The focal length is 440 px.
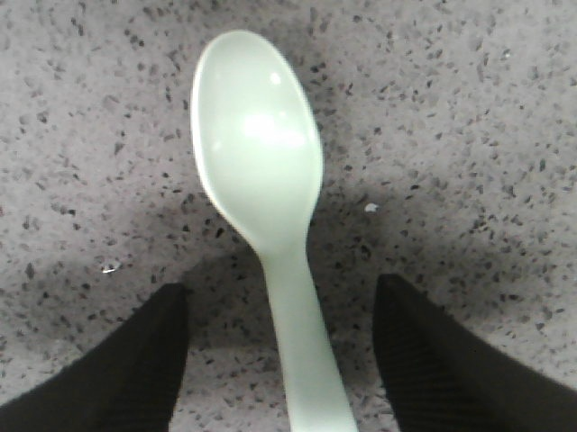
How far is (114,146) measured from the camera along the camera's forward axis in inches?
5.16

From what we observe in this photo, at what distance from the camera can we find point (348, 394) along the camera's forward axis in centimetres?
14.8

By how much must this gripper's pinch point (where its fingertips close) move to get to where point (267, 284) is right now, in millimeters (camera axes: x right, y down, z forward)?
(-4, -4, 15)

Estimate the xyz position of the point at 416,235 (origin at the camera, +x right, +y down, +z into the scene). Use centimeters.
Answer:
(4.3, 1.2, 14.0)

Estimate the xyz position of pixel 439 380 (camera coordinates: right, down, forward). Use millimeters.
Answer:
(28, 32, 79)

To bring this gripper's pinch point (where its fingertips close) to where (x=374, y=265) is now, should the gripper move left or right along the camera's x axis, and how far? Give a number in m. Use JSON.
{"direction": "right", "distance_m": 0.030}

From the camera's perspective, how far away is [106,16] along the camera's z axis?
0.128m

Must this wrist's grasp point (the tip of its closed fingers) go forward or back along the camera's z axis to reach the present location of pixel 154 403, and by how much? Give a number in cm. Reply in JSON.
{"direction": "back", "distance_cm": 3.1}

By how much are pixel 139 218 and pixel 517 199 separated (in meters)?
0.117

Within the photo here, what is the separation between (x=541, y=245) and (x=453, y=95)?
0.182 ft

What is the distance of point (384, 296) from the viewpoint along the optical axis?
0.112 meters

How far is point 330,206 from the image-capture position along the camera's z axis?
5.41 inches

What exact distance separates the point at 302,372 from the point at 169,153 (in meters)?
0.076

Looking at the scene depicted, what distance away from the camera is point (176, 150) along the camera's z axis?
13.3 centimetres

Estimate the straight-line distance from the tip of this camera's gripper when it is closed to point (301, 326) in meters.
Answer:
0.017

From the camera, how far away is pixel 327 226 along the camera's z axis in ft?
0.448

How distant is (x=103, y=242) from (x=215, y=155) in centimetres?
4.4

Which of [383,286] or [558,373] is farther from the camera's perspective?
[558,373]

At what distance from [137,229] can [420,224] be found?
0.285ft

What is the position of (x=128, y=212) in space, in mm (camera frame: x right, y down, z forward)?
(-45, 5, 134)

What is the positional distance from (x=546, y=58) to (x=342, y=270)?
9.0 cm

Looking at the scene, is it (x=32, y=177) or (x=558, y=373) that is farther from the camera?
(x=558, y=373)

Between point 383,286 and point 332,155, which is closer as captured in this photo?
point 383,286

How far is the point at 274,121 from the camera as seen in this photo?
12.7cm

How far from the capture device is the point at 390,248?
13.8 centimetres
